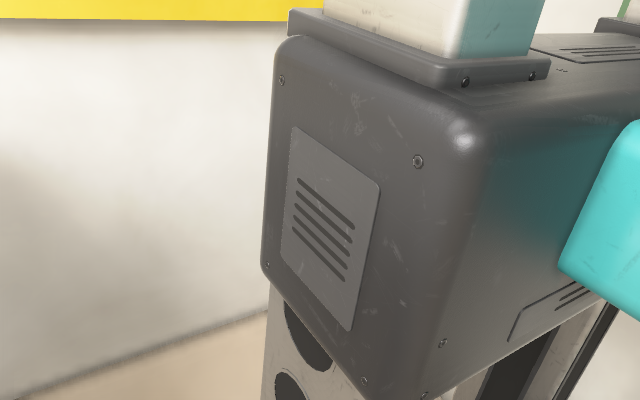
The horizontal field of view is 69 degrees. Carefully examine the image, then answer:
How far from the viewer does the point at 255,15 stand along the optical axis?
2.848 ft

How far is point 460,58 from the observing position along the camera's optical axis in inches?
7.90

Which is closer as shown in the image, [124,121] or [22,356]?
[124,121]

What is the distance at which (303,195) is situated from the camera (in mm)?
256

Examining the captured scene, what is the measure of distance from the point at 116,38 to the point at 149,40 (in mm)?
56

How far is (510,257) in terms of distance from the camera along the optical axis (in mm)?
217

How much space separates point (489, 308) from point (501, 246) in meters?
0.04

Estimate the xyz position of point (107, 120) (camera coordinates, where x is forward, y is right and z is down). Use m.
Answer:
(0.869, -0.394, -0.147)

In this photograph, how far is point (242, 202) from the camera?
1.14 metres

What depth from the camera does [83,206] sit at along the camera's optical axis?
0.92 metres

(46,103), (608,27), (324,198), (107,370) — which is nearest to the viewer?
(324,198)

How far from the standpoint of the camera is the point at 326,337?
0.27 m

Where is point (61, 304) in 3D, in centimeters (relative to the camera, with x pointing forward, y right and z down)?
(99.8, -55.0, 22.2)

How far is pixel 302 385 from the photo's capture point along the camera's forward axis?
354 mm

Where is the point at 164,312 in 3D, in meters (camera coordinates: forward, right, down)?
(1.167, -0.387, 0.280)

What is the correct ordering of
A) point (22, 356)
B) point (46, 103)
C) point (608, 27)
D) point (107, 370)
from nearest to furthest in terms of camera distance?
point (608, 27) < point (46, 103) < point (22, 356) < point (107, 370)

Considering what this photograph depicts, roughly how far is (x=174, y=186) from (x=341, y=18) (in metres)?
0.83

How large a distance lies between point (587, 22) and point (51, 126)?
35.57 inches

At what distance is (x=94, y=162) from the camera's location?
893mm

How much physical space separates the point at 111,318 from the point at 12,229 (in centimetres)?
32.2

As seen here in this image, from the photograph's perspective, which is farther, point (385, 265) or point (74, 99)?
point (74, 99)

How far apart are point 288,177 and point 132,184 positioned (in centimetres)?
78.2

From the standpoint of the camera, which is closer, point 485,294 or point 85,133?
point 485,294
